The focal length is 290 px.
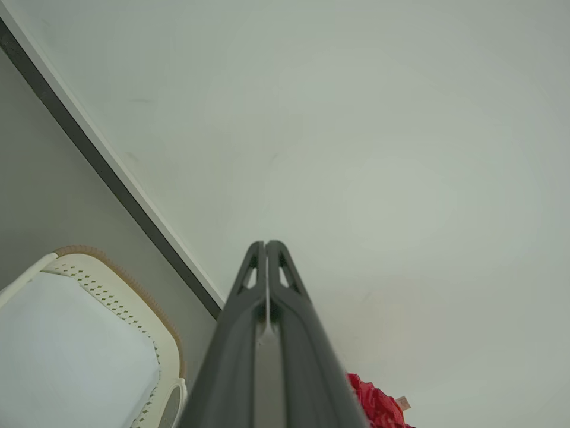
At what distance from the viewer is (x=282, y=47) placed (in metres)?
0.49

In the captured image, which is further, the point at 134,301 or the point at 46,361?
the point at 134,301

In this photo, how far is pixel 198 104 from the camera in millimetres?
539

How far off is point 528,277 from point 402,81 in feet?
1.83

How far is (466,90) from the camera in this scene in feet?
1.67

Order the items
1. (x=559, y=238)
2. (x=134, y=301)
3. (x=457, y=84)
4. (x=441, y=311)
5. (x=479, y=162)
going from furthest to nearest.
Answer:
(x=441, y=311), (x=559, y=238), (x=479, y=162), (x=457, y=84), (x=134, y=301)

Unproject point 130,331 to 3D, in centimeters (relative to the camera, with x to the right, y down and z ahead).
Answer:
(-26.4, 20.2, 46.2)

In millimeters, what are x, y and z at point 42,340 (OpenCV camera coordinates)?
(-317, 166, 336)

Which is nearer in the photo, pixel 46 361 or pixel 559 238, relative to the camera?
pixel 46 361

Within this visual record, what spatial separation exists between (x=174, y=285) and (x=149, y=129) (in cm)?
39.2

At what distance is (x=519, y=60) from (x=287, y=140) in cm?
39.2

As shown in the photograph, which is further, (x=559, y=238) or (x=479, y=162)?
(x=559, y=238)

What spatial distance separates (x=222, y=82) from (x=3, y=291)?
44.4cm

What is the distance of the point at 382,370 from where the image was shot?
0.92 meters

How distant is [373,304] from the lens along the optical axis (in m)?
0.77

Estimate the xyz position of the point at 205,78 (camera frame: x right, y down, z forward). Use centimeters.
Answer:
(-14.3, -24.3, 51.7)

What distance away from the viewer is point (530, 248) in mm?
658

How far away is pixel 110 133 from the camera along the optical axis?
57.5cm

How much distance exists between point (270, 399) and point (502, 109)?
711 millimetres

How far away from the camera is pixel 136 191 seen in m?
0.63

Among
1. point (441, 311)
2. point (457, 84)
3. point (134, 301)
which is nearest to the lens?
point (134, 301)

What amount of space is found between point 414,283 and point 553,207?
1.027ft

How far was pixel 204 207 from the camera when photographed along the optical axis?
2.147 feet
